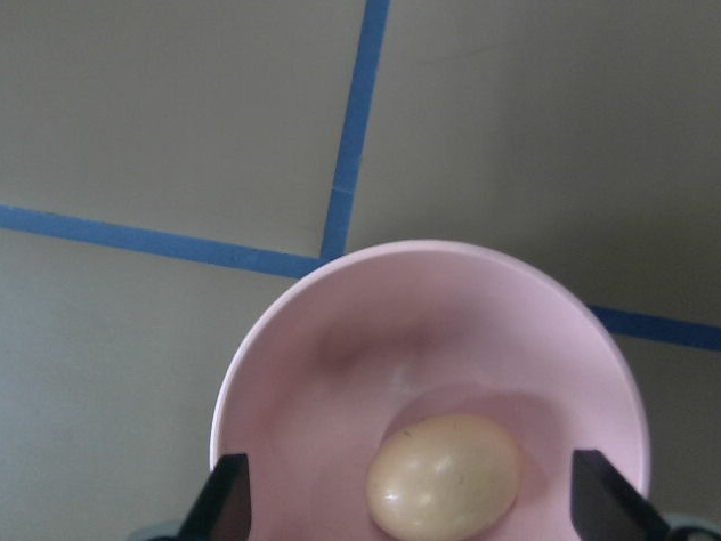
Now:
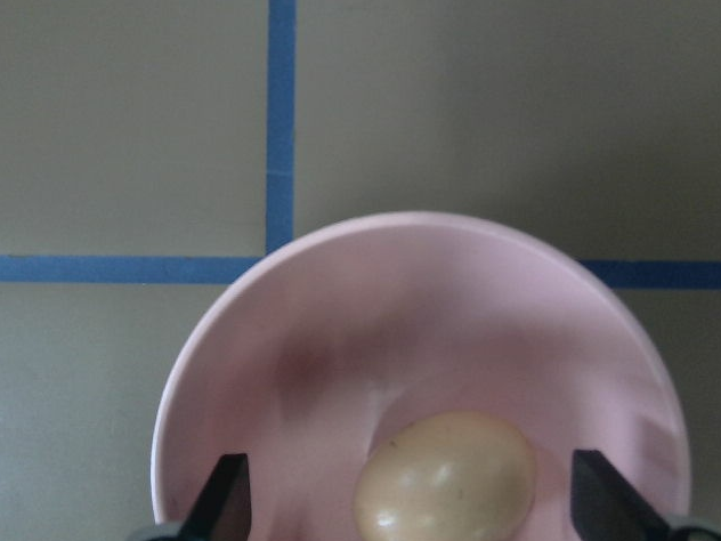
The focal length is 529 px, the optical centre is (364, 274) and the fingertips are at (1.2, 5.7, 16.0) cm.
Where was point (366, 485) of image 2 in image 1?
[380, 464]
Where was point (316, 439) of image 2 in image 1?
[341, 418]
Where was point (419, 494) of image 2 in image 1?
[424, 476]
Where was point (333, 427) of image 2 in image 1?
[357, 410]
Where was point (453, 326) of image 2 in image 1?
[470, 343]
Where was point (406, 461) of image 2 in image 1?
[416, 448]
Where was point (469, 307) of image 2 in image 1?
[487, 328]
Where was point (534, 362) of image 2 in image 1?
[535, 382]
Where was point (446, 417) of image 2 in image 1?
[454, 416]
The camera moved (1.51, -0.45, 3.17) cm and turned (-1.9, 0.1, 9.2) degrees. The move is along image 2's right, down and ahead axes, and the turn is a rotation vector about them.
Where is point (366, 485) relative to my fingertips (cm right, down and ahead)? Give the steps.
Match in image 1: (380, 464)
Lens distortion: small
With the camera's turn undone = (380, 464) rotated by (1.9, -0.1, -9.2) degrees = (407, 440)
Disparity in y = 440 - 485 = -45 px
Pixels from centre = 440 - 274 = 166 px
Depth = (focal length · move down - pixels from centre · move ahead) / disparity = (529 · (-0.45) - 166 · 3.17) / (-45) = (-238.05 - 526.22) / (-45) = -764.27 / (-45) = 17.0 cm
Right of the camera = (x - centre x) · depth / focal length = (366 - 364) · 17.0 / 529 = 0.1 cm
Down from the camera = (y - centre y) · depth / focal length = (485 - 274) · 17.0 / 529 = 6.8 cm
From the fingertips = (right, down, depth) - fingertips = (0.1, 6.8, 17.0) - (1.2, 5.7, 16.0) = (-1.1, 1.1, 1.0) cm
Between the fingers? maybe
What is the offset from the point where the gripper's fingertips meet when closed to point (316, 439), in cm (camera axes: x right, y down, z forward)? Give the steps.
Match in image 1: (341, 418)
Lens distortion: small
With the camera's turn undone = (341, 418) rotated by (1.9, -0.1, -9.2) degrees = (362, 401)
Disparity in x = 362 - 316 = 46 px
Pixels from centre = 362 - 364 = -2 px
Depth = (focal length · move right - pixels from centre · move ahead) / disparity = (529 · 1.51 - (-2) · 3.17) / 46 = (798.79 - (-6.34)) / 46 = 805.13 / 46 = 17.5 cm
Right of the camera = (x - centre x) · depth / focal length = (316 - 364) · 17.5 / 529 = -1.6 cm
Down from the camera = (y - centre y) · depth / focal length = (439 - 274) · 17.5 / 529 = 5.5 cm
From the fingertips = (right, down, depth) - fingertips = (-1.6, 5.5, 17.5) - (1.2, 5.7, 16.0) = (-2.8, -0.2, 1.5) cm
Between the fingers? maybe
